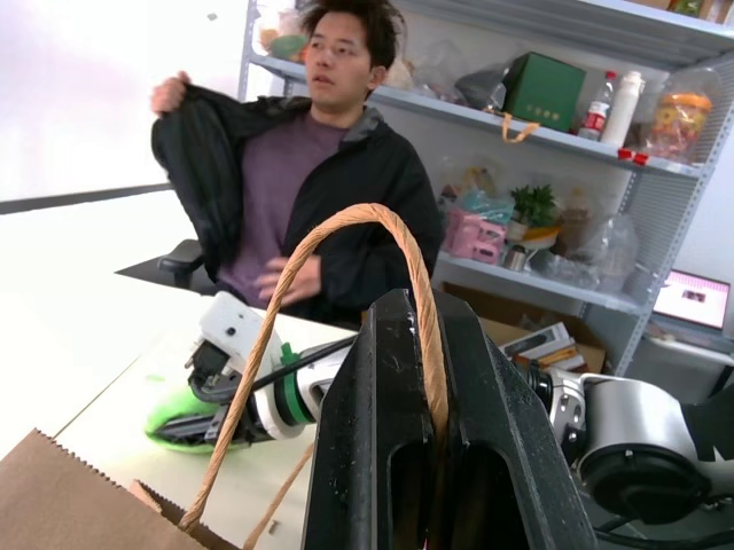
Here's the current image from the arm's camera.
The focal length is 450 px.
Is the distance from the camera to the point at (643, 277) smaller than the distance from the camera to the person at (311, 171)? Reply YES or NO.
NO
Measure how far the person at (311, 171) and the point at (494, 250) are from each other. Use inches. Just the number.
32.7
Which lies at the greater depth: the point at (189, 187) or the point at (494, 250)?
point at (494, 250)
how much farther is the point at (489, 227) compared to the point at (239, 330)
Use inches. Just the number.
46.5
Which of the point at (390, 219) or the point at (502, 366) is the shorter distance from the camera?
point at (502, 366)
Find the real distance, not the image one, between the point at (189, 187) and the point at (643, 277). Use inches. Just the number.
56.8
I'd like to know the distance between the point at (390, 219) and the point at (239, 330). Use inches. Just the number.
10.1
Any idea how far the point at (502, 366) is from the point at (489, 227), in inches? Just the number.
59.1
